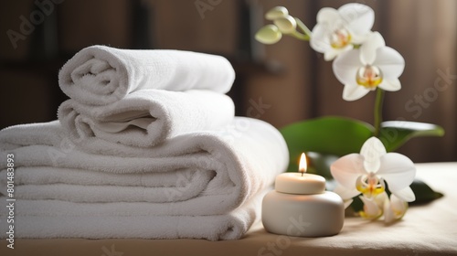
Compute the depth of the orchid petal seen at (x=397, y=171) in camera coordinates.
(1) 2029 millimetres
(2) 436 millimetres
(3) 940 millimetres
(3)
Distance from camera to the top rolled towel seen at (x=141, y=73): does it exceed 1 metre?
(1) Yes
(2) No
(2)
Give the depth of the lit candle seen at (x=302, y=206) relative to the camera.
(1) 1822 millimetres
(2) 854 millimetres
(2)
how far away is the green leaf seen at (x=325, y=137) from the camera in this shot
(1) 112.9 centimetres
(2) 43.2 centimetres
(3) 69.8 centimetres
(1)
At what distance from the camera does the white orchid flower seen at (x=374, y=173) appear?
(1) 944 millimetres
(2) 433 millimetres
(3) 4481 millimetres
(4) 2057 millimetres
(1)
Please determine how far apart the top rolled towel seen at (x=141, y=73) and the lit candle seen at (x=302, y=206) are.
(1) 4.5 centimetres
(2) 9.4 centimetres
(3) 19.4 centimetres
(3)
